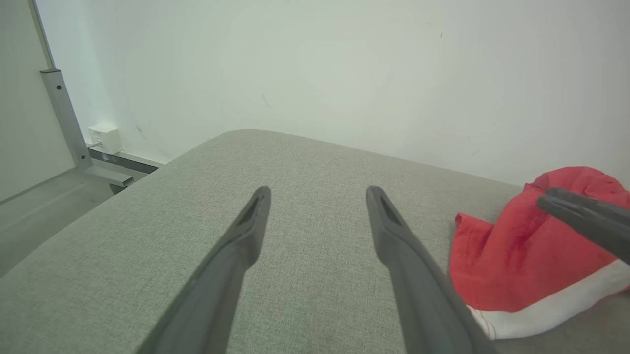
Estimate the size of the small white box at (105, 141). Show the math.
Physical span ≈ 10.8 cm
Opposite edges: (102, 124), (109, 154)
Apparent span = √((109 - 102)² + (154 - 124)²) = 31 px
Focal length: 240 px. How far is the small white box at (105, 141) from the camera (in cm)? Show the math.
Depth = focal length · physical span / apparent span = 240 · 10.8 / 31 = 83.6 cm
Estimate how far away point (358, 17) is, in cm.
54.3
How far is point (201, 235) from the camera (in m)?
0.248
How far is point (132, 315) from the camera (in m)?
0.177
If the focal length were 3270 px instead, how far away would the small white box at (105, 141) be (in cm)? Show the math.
Depth = focal length · physical span / apparent span = 3270 · 10.8 / 31 = 1139.2 cm
